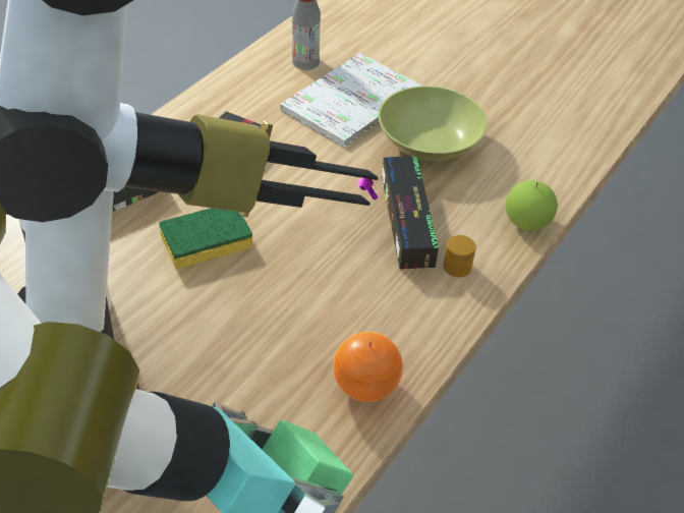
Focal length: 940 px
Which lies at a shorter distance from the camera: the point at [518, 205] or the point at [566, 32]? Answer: the point at [518, 205]
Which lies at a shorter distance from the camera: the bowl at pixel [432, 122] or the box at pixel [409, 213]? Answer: the box
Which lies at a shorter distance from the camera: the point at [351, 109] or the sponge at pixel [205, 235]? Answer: the sponge at pixel [205, 235]
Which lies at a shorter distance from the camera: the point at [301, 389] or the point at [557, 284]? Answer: the point at [301, 389]
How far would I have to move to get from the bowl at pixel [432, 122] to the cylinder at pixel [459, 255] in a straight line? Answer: 0.31m
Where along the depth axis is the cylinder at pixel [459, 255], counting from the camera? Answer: 1.15m
